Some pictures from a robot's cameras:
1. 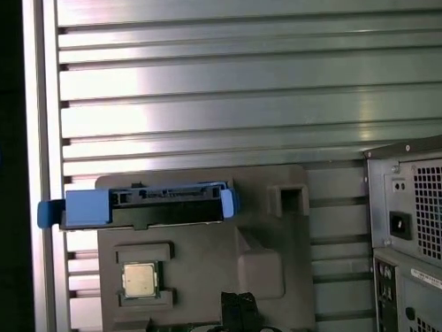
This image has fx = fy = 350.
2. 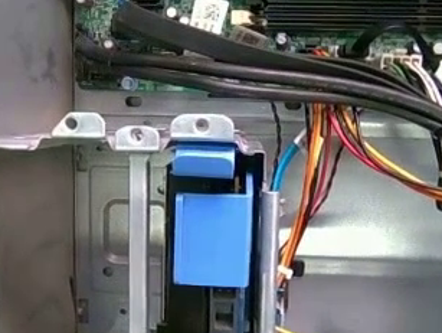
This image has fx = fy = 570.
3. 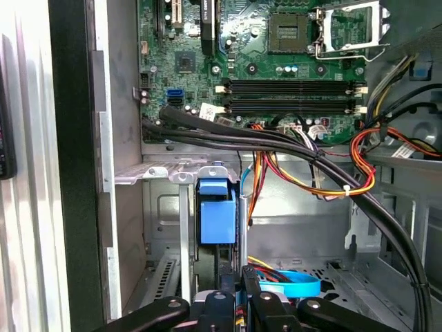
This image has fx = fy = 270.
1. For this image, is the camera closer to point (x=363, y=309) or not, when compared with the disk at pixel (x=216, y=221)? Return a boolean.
False
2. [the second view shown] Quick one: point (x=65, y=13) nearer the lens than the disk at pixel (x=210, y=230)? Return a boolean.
False
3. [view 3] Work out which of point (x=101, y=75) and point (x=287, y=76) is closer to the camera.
Point (x=101, y=75)
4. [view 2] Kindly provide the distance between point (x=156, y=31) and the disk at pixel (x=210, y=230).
10.4 centimetres
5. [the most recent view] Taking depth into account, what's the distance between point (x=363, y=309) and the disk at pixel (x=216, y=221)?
18.1 centimetres
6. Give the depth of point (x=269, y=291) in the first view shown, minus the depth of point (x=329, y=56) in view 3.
-7.6 centimetres
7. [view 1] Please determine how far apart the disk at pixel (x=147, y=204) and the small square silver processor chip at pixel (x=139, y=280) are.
16.2 centimetres
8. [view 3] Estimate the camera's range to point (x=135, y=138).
28.7 centimetres
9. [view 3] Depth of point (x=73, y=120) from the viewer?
14.3 centimetres
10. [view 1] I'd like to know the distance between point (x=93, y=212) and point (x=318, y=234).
24.4 centimetres
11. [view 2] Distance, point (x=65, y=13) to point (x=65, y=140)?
14.8 centimetres
